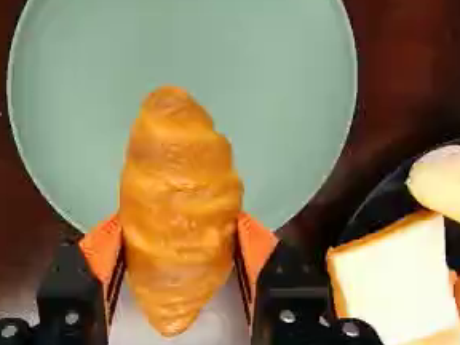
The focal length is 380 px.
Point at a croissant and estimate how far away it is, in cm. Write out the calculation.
Pixel: (181, 190)
Edge pixels: (120, 211), (238, 211)
Size in the image = 238 − 120 = 118 px
Physical size ≈ 5.1 cm
Distance = focal length × physical size ÷ size in the image = 380 × 5.1 ÷ 118 = 16.4 cm
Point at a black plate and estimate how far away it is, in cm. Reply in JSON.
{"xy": [390, 200], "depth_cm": 33.7}
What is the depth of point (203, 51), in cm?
26.8
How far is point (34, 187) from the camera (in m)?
0.289
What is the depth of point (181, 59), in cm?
26.7
